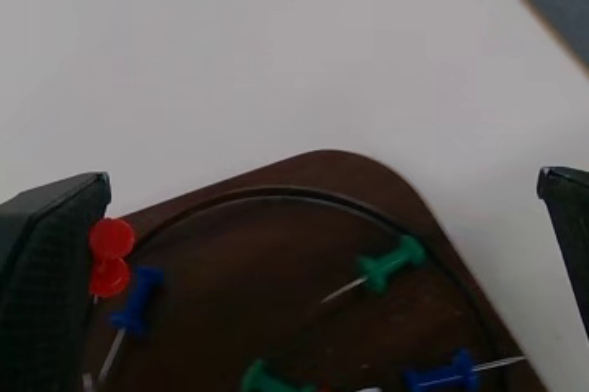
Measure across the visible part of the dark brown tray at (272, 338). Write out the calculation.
Actual span ≈ 11.9 cm
Endpoints: (128, 338), (511, 338)
Span in pixels = 511 - 128 = 383 px
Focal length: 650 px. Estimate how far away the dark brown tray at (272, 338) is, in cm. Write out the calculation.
Depth = focal length × actual span / span in pixels = 650 × 11.9 / 383 = 20.2 cm
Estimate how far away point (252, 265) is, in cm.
21.3
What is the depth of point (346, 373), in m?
0.194
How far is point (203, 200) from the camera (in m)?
0.224
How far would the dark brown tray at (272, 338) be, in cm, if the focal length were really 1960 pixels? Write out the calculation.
Depth = focal length × actual span / span in pixels = 1960 × 11.9 / 383 = 60.9 cm
